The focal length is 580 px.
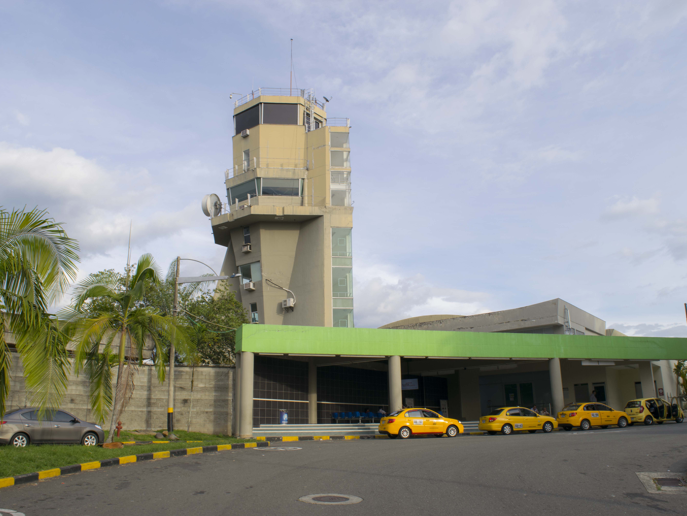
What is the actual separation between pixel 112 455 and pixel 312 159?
106 ft

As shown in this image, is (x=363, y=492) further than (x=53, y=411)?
No

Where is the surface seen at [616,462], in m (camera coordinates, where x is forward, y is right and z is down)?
(12.59, 5.93, 4.43)

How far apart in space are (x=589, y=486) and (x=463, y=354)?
19.2 metres

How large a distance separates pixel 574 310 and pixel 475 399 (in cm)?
885

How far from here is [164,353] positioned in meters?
19.1

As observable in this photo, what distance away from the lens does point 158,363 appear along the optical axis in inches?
748

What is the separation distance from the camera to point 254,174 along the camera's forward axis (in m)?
42.1

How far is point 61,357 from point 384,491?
26.7 ft

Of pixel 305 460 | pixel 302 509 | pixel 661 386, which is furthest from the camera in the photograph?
pixel 661 386

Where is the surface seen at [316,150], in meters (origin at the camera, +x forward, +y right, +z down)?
(43.61, -2.02, -8.10)

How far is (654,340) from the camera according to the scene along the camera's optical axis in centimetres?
3383

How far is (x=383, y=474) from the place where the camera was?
1104 cm

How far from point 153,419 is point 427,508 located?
19042 mm

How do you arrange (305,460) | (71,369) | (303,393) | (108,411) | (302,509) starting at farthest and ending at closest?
1. (303,393)
2. (71,369)
3. (108,411)
4. (305,460)
5. (302,509)

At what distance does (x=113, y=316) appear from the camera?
674 inches

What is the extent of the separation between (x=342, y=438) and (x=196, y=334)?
7.63 metres

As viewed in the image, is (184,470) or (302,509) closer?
(302,509)

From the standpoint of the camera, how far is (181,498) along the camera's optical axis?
8.78m

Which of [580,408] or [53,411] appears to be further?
[580,408]

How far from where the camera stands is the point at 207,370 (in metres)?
25.7

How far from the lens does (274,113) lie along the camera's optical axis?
45.1 meters

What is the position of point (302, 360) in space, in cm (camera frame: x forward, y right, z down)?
(2972, -211, 527)
